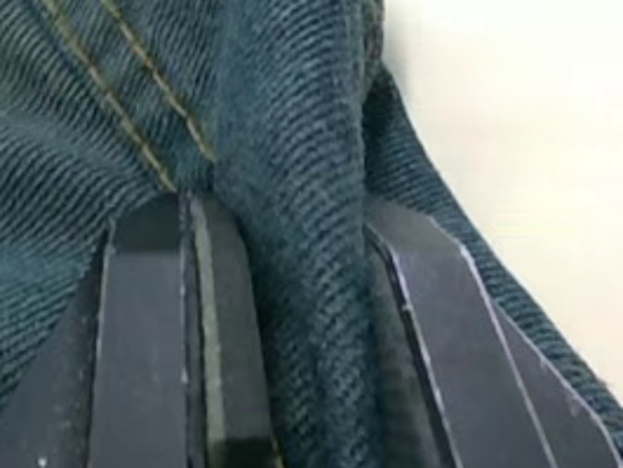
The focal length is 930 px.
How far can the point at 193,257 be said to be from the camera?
75mm

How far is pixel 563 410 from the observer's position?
6.6 cm

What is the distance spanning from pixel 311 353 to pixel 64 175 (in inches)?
1.54

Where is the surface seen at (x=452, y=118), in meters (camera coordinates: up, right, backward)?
(0.014, 0.017, -0.113)

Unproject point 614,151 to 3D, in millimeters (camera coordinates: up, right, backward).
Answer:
(9, 34, -108)

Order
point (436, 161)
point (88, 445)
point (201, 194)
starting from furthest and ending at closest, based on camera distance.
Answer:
point (436, 161), point (201, 194), point (88, 445)

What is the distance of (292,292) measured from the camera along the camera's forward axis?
0.075 m

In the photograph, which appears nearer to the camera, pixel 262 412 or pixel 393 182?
pixel 262 412

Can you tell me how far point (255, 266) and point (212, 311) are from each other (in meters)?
0.012

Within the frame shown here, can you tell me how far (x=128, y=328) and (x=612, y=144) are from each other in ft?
0.214

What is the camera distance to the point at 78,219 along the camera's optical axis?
0.316ft

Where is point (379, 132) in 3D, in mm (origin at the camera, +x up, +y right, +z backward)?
(11, 7, -106)

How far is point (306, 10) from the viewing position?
8.8cm

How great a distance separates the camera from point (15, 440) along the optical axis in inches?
2.38

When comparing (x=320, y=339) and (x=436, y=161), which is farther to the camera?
(x=436, y=161)

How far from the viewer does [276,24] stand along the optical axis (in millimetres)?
88

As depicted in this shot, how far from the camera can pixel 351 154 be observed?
3.15 inches

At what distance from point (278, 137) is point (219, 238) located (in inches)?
0.42

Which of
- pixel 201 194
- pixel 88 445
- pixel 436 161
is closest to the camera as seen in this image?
pixel 88 445

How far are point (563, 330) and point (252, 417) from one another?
4.8 cm

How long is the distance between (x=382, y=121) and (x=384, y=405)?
0.046m

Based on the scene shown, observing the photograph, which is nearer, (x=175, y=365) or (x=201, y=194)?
(x=175, y=365)

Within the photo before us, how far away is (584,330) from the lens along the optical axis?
0.100m
